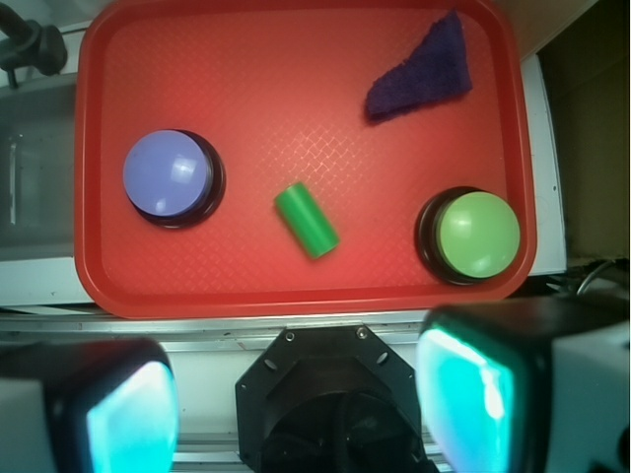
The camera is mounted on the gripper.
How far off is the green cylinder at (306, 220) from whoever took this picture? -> 27.3 centimetres.
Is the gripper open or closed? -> It is open
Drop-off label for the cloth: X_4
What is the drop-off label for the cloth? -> The drop-off label for the cloth is X_4.
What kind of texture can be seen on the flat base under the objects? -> It has a fine, raised crisscross pattern.
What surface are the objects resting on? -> A red tray
